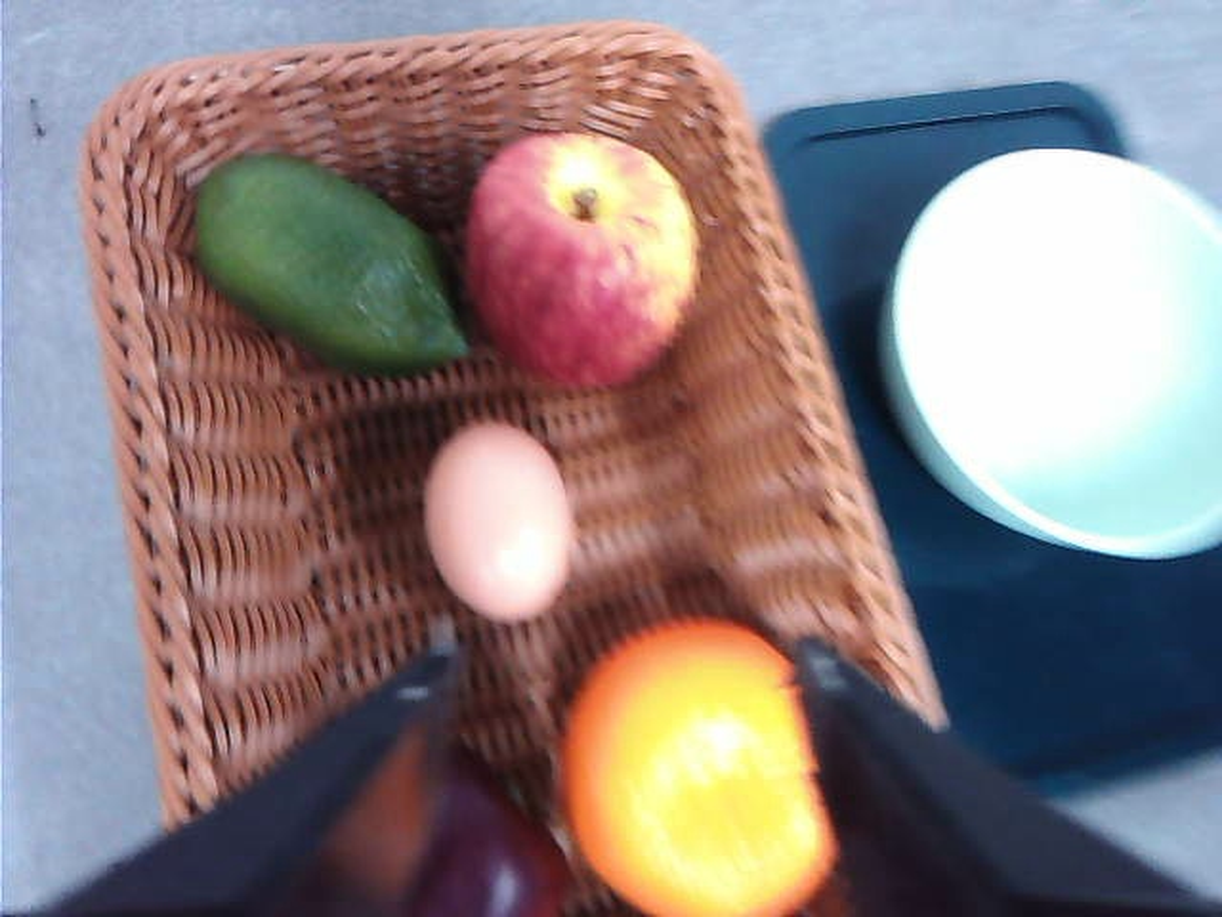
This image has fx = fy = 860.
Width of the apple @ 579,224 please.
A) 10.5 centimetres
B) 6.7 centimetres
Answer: B)
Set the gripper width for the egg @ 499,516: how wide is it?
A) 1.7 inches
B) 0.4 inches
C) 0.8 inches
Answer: A)
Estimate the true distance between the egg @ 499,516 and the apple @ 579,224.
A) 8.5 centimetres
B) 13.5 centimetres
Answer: A)
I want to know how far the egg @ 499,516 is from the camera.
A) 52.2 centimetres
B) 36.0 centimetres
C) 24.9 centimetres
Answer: C)
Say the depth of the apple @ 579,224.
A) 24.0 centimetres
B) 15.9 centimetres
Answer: A)
